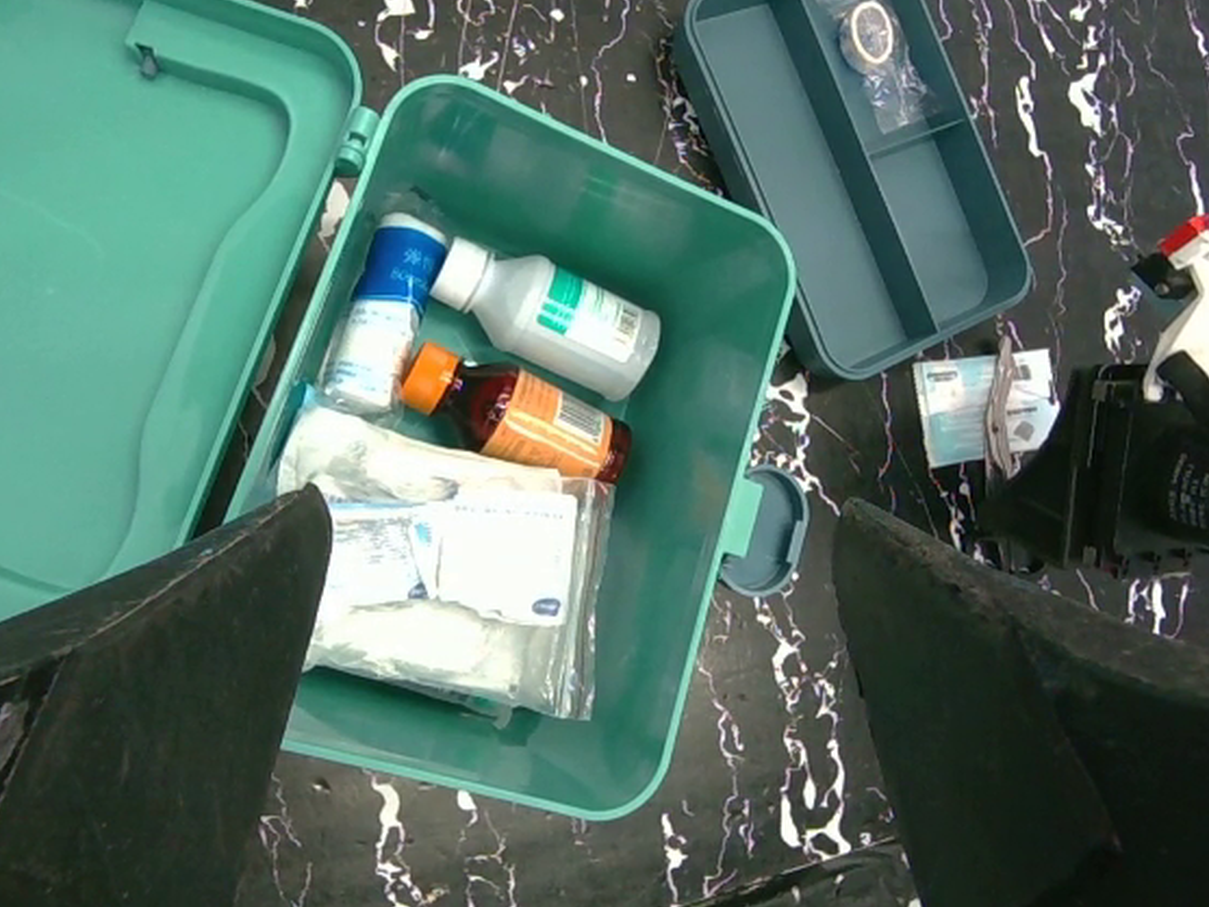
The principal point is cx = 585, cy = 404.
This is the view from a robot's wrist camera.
Could you estimate the x, y, z coordinates of the white bottle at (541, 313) relative to the camera? I'd like them in centimetres, and the axes are x forward, y left, z up.
Answer: (36.3, 1.9, 3.9)
